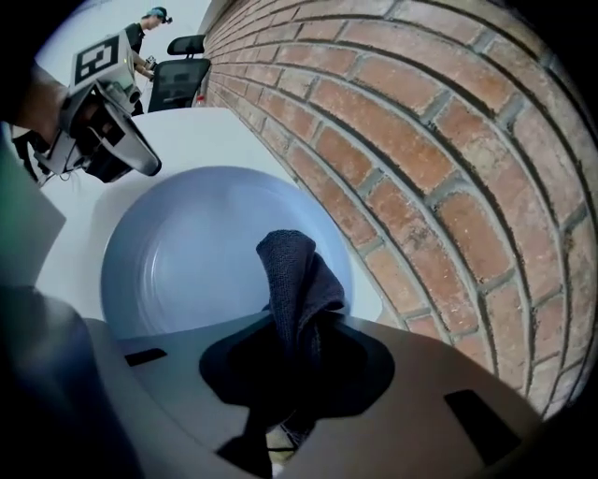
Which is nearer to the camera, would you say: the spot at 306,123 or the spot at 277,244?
spot at 277,244
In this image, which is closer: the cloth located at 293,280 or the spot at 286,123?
cloth located at 293,280
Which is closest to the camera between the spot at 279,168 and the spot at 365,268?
spot at 365,268
